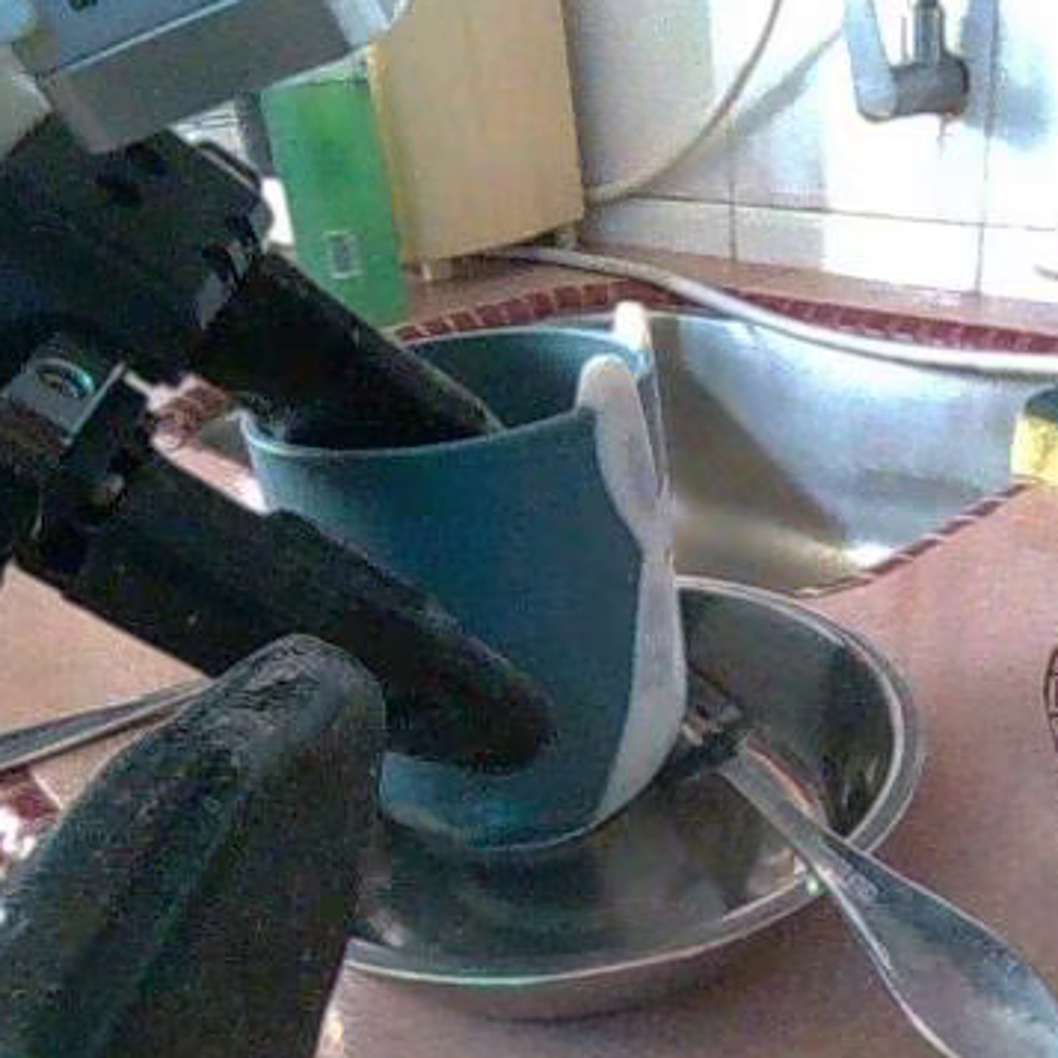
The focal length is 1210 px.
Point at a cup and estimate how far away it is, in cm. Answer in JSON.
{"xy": [529, 526], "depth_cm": 20.7}
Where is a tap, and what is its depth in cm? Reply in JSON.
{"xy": [929, 81], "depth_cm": 62.0}
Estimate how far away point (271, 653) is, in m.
0.095
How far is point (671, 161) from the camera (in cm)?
80.7
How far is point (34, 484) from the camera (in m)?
0.147
